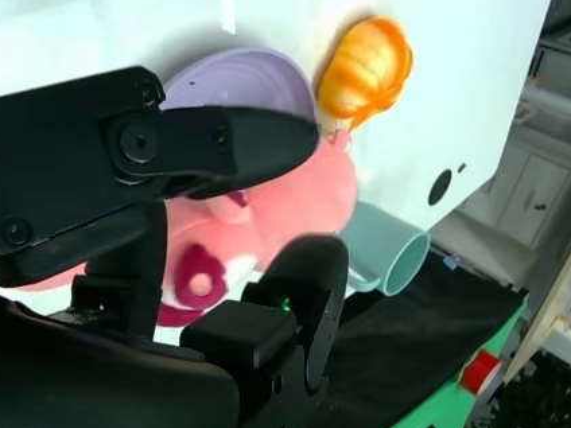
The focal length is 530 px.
Input: Point <31, 244> or the doll at pixel <290, 205>: which one is nearer the camera?
1. point <31, 244> 2. the doll at pixel <290, 205>
Output: 1
Input: Where along the depth axis is point <24, 234>, counting from the camera?
1. 0.07 meters 2. 0.04 meters
Output: 1
Input: Which sits further from the lens, point <121, 94> or point <212, 70>?
1. point <121, 94> 2. point <212, 70>
Output: 2
Input: Depth reading at point <127, 194>?
1. 0.08 meters 2. 0.06 meters
Output: 1
